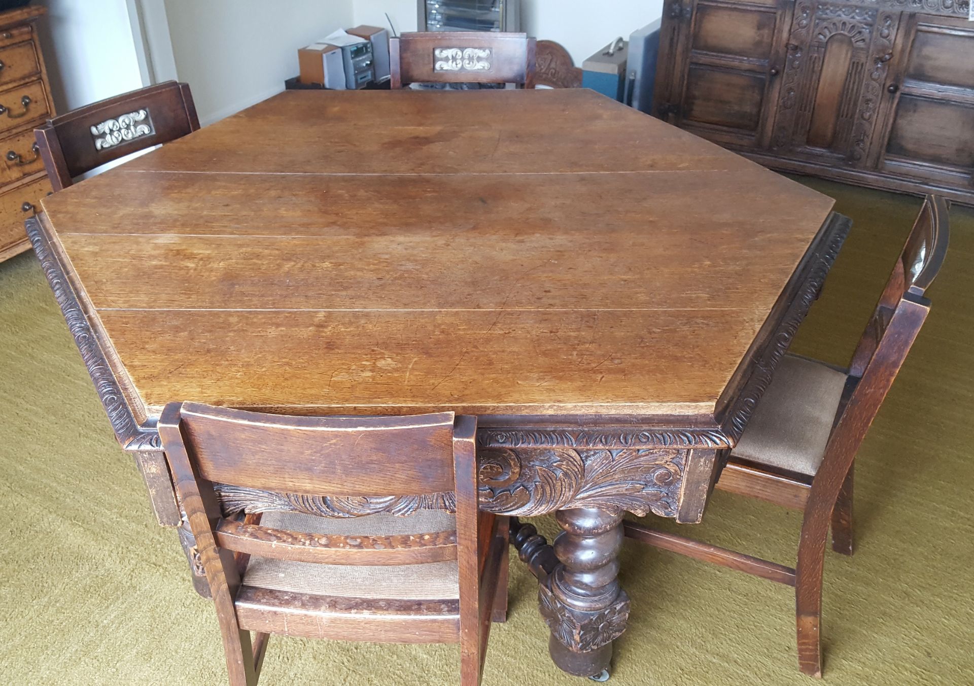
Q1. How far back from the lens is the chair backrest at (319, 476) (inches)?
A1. Roughly 62.1 in.

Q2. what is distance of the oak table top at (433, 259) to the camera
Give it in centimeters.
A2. Roughly 211.1 cm.

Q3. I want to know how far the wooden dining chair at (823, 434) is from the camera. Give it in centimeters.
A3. Roughly 214.9 cm.

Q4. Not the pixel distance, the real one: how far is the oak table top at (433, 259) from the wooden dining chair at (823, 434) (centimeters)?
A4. Roughly 75.8 cm.

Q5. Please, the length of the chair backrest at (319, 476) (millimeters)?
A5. Roughly 396 mm.

